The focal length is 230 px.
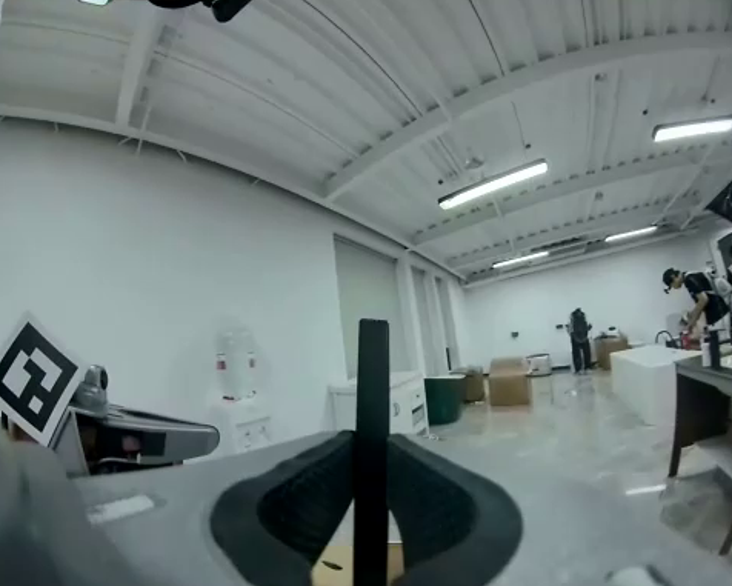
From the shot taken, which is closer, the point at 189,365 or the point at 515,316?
the point at 189,365

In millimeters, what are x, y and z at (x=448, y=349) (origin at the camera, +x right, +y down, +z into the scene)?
(1801, 1223, 4825)

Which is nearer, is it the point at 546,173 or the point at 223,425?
the point at 223,425

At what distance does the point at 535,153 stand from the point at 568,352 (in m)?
4.548

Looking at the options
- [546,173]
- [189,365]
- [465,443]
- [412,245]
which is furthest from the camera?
[412,245]

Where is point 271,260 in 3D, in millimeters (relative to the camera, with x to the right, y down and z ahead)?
(-857, -303, 2045)

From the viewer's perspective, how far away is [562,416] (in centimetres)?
215.7

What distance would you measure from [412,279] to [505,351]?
3.036 m

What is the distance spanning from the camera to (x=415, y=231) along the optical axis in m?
3.870

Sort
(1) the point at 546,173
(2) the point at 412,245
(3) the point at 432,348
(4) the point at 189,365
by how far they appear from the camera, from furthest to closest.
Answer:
(3) the point at 432,348 → (2) the point at 412,245 → (1) the point at 546,173 → (4) the point at 189,365

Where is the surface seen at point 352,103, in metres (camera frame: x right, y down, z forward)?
(-0.104, -1.519, 1.622)

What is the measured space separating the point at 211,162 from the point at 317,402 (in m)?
2.417

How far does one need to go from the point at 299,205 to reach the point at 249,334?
5.204ft

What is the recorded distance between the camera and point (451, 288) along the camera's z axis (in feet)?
16.783

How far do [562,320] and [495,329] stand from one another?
1.559 meters

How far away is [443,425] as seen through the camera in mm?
2749

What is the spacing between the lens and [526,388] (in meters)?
2.976

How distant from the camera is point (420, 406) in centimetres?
241.5

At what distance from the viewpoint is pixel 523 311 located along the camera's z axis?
15.795 ft

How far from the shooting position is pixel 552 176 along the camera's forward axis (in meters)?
2.442

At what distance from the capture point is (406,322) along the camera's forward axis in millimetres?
3802

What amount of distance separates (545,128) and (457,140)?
929mm

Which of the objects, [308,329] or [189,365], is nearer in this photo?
[189,365]
